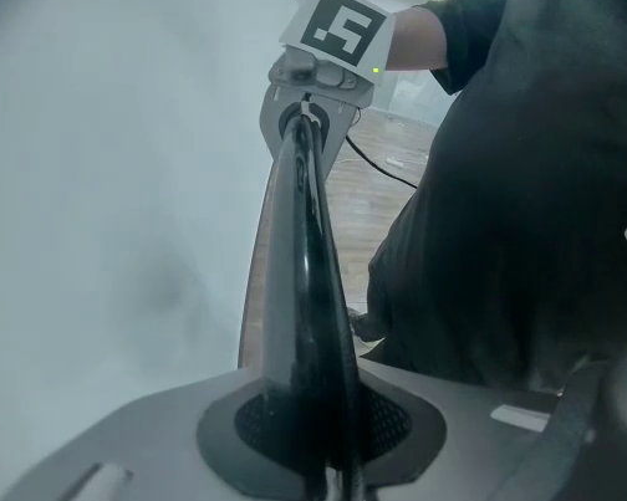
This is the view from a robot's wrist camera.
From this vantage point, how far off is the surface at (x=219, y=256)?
0.641 m or so.
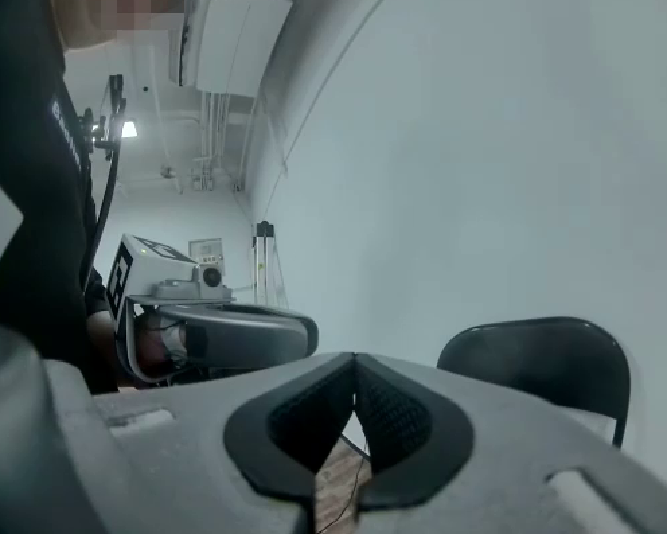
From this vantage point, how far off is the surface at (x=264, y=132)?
1.767 m or so.
